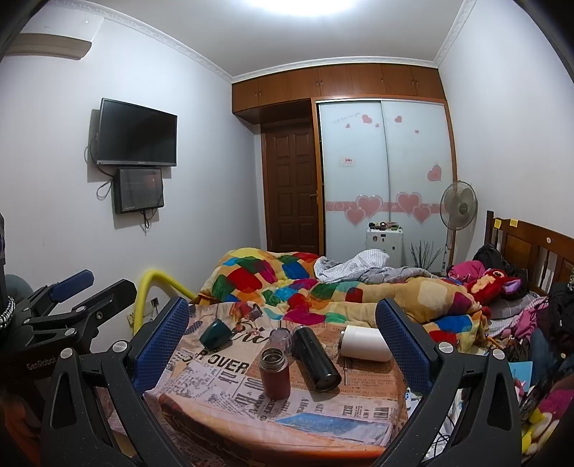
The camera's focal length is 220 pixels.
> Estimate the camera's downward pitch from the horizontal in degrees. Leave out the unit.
12
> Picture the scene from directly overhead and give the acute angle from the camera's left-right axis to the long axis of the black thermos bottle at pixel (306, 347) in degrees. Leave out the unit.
73
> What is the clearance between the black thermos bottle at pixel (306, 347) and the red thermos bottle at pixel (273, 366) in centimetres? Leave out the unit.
4.8
